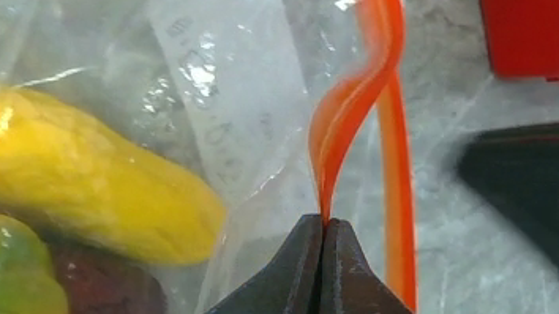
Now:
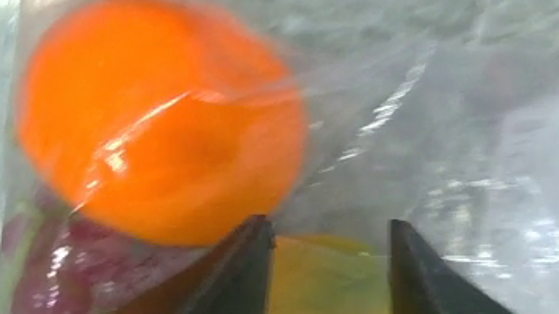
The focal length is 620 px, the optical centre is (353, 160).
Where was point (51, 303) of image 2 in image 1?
out of view
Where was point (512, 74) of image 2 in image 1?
out of view
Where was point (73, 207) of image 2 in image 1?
out of view
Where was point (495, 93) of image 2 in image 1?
out of view
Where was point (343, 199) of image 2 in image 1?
out of view
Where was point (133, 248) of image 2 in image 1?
out of view
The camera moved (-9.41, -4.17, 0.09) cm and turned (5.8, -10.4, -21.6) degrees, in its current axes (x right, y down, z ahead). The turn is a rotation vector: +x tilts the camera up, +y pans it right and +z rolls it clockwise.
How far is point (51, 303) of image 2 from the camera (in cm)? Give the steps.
In image 1: out of view, so can't triangulate
Depth ≈ 16.7 cm
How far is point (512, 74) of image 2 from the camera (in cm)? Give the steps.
In image 1: out of view, so can't triangulate
Depth ≈ 28.4 cm
